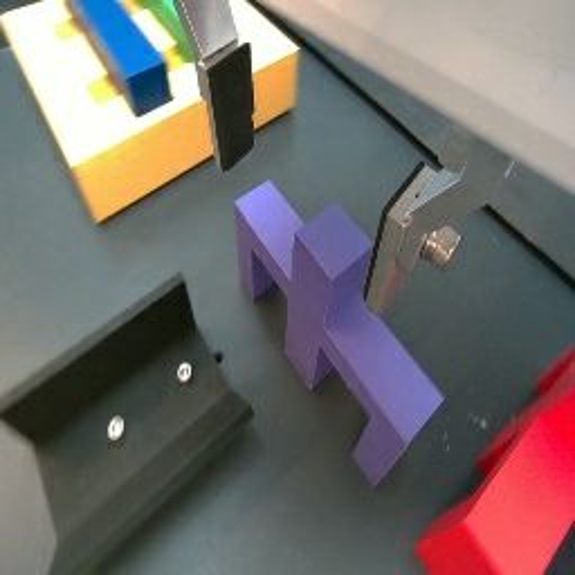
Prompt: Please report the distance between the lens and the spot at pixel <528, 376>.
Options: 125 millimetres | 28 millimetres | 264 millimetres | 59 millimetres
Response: 264 millimetres

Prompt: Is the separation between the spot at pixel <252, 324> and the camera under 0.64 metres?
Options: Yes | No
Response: Yes

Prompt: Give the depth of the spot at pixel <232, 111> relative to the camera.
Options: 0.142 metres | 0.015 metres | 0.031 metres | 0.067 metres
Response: 0.142 metres

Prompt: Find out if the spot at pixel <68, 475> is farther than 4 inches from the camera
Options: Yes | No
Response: Yes

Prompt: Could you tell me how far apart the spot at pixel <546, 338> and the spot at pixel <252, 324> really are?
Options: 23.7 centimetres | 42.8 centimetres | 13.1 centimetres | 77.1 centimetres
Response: 23.7 centimetres

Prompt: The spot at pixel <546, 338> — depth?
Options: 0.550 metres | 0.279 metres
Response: 0.279 metres

